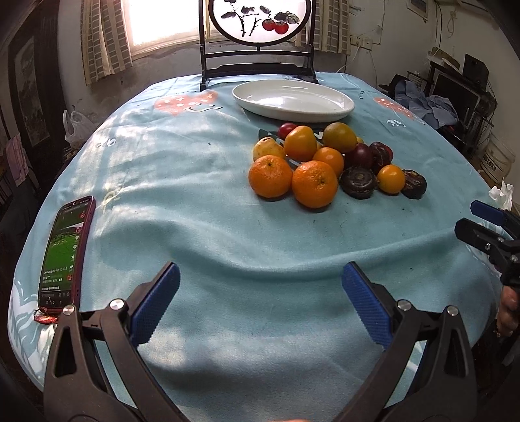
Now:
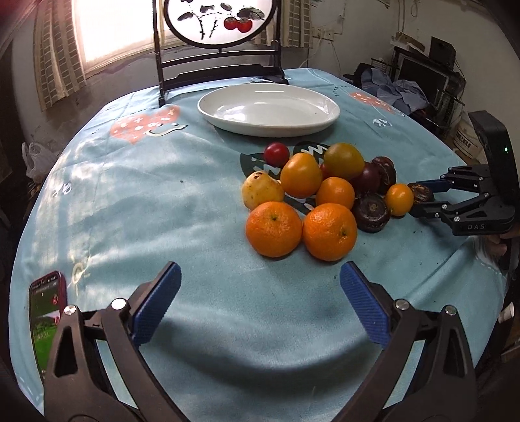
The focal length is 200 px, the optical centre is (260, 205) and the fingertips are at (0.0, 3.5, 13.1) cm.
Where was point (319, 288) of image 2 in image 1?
[298, 226]
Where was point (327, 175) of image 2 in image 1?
[323, 146]
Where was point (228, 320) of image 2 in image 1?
[218, 234]
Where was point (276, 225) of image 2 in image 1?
[270, 169]
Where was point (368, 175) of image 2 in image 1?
[362, 153]
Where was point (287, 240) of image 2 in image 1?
[277, 182]
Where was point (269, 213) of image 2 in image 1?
[266, 160]
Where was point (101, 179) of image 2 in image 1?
[143, 138]
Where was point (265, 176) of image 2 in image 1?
[271, 140]
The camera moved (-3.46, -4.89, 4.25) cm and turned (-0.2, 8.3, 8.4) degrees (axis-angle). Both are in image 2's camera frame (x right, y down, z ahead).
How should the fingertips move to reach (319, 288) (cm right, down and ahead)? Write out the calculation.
Same point in image 1: (298, 226)
Lens distortion: too large to triangulate
Estimated depth ~ 13.9 cm
Right of the camera ~ 4.6 cm
Down from the camera ~ 6.3 cm
From the fingertips = (right, down, depth) - fingertips = (4.6, 6.3, 13.9) - (0.0, 3.5, 13.1) = (4.6, 2.8, 0.8) cm
If I closed now, would that point be between the fingertips? no
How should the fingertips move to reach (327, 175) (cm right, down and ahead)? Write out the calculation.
Same point in image 1: (323, 146)
Lens distortion: small
With the camera's turn undone = (323, 146) rotated by (0.2, -8.3, -8.4) degrees = (284, 141)
Parallax in x = 284 - 327 = -43 px
Pixels from centre = 284 - 260 = 24 px
Depth = (focal length * move right - pixels from centre * move ahead) / parallax = (200 * (-3.46) - 24 * 4.25) / (-43) = (-692 - 102) / (-43) = -794 / (-43) = 18.5 cm
Right of the camera ~ 6.5 cm
Down from the camera ~ -3.0 cm
From the fingertips = (right, down, depth) - fingertips = (6.5, -3.0, 18.5) - (0.0, 3.5, 13.1) = (6.5, -6.5, 5.4) cm
If I closed now, would that point be between the fingertips? no
